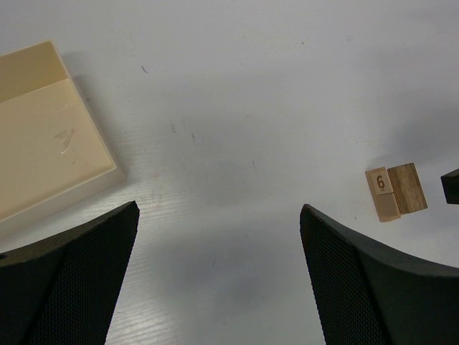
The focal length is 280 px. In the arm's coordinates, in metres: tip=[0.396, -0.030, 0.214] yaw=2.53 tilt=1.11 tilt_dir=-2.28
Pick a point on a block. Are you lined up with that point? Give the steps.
Block: at (405, 182)
Going straight down, the gripper lands at: (193, 223)
Offset right in the picture: about 0.255 m
Offset up in the picture: about 0.052 m
Picture right, in the arm's axes = (cos(yaw), sin(yaw)) = (cos(2.53), sin(2.53)) = (-0.819, 0.574)
Picture up, in the arm's axes = (-sin(yaw), cos(yaw)) = (-0.574, -0.819)
Move = offset right * picture right + offset up * picture up = 0.255 * (-0.819, 0.574) + 0.052 * (-0.574, -0.819) = (-0.239, 0.104) m
Goal = tip + move = (0.396, -0.030) + (-0.239, 0.104) = (0.157, 0.074) m
Length of the move = sqrt((-0.239)^2 + 0.104^2) = 0.261 m
Lined up (within 0.02 m)? 0.261 >= 0.02, so no
